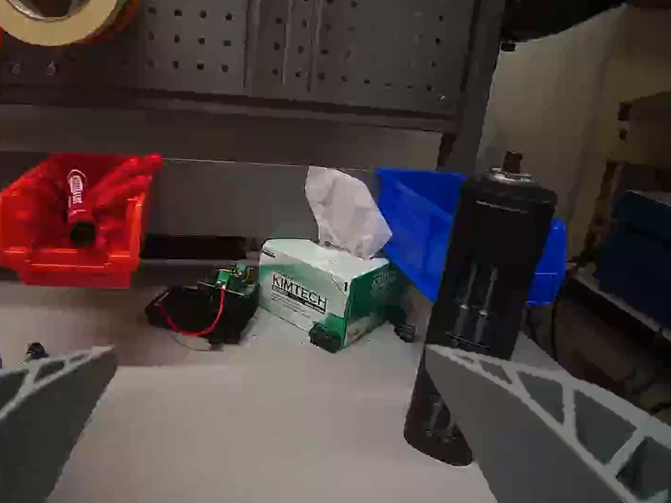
Could a parallel gripper set to 30 cm close around the tissue box at [319, 286]?
Yes.
